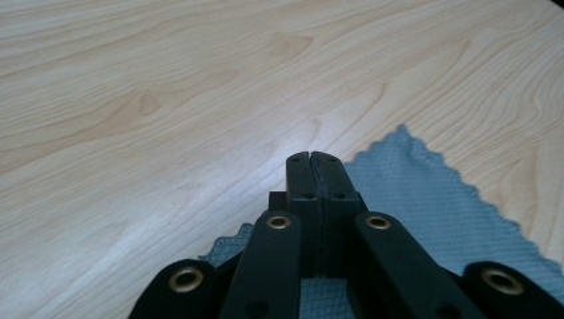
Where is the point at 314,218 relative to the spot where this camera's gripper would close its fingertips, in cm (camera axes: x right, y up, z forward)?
(-0.1, -0.9, -3.3)

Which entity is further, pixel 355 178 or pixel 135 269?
pixel 355 178

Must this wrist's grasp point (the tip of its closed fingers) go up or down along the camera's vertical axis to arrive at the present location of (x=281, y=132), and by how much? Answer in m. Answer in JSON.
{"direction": "up", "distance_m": 0.024}

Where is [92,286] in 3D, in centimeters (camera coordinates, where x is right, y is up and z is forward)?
(-7.7, -5.2, 11.6)

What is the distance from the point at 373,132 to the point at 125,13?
185 millimetres

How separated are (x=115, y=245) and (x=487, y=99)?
25.9cm

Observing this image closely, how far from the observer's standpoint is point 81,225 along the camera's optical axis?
0.417 ft

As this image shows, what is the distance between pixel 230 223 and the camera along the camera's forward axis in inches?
5.45

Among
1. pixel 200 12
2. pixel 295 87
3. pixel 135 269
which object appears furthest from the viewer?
pixel 200 12

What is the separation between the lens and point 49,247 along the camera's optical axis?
12.1cm

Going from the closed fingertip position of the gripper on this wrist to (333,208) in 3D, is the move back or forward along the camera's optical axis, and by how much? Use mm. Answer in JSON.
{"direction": "back", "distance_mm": 34}

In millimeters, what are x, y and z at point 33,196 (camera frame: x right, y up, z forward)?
(-112, -16, 130)

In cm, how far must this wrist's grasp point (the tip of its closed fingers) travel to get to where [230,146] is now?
6.1

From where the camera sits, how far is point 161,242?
12.9 cm

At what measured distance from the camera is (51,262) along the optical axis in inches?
4.65

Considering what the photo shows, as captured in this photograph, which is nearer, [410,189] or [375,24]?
[410,189]

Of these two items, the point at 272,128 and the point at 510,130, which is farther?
the point at 510,130

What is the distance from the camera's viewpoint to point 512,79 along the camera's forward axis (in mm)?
233

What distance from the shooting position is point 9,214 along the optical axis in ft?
0.409

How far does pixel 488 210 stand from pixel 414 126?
0.213ft

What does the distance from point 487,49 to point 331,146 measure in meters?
0.190

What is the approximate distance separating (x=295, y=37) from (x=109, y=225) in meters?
0.171

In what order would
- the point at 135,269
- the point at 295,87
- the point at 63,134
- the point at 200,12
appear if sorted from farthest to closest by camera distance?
the point at 200,12, the point at 295,87, the point at 63,134, the point at 135,269

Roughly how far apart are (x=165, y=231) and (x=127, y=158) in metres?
0.044

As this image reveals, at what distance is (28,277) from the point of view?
11.5cm

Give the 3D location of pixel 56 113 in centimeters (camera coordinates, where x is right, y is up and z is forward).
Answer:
(-12.0, 2.5, 15.2)

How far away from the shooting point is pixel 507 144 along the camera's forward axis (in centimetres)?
19.5
